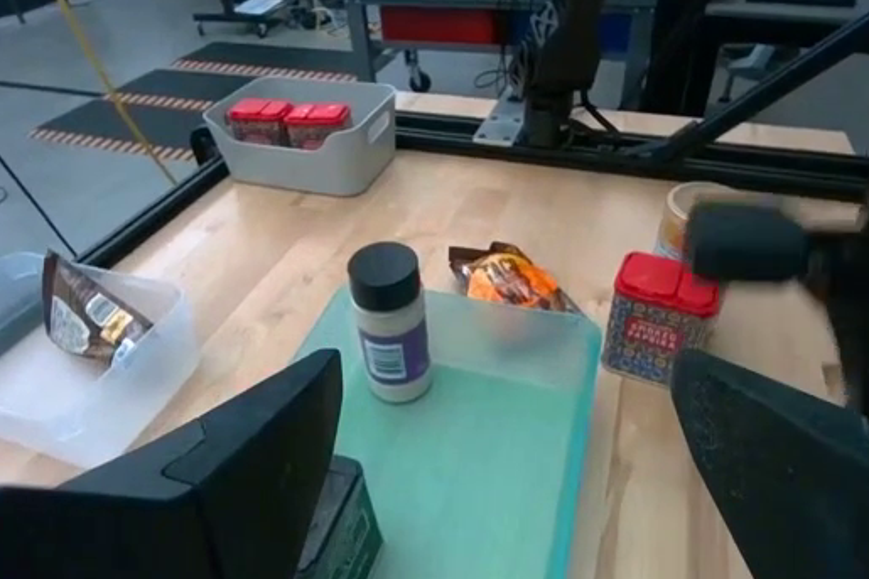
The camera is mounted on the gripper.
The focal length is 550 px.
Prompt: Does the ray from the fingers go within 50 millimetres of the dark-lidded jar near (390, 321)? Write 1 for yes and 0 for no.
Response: 0

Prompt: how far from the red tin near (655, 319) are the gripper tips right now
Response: around 0.283 metres

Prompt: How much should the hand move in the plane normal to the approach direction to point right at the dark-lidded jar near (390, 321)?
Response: 0.050 metres left; 0.083 metres down

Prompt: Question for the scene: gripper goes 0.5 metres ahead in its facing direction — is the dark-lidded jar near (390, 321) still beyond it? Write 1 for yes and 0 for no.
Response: 0

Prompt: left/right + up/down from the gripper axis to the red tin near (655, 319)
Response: 0.124 metres right; 0.090 metres down

